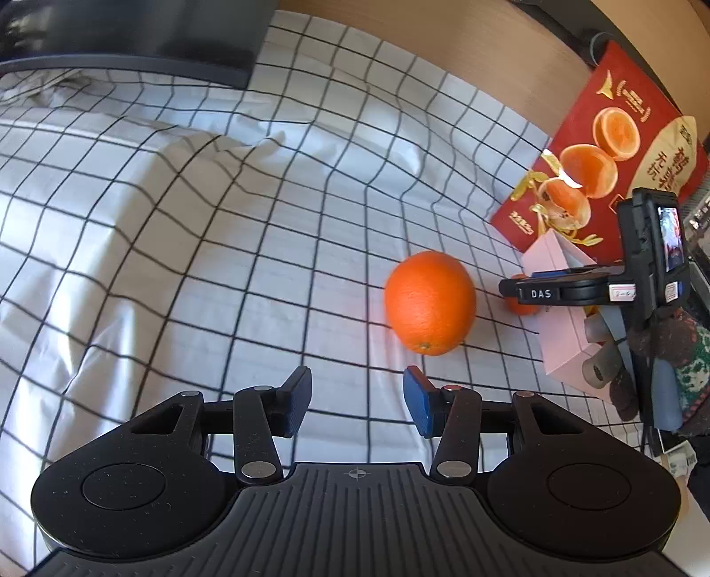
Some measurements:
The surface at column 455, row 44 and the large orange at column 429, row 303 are 35 centimeters apart.
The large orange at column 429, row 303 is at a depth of 22 centimeters.
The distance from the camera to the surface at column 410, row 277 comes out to 23 centimeters.
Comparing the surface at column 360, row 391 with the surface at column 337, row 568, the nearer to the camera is the surface at column 337, row 568.
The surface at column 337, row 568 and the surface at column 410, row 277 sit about 20 centimeters from each other.
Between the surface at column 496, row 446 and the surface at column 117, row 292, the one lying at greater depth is the surface at column 496, row 446.
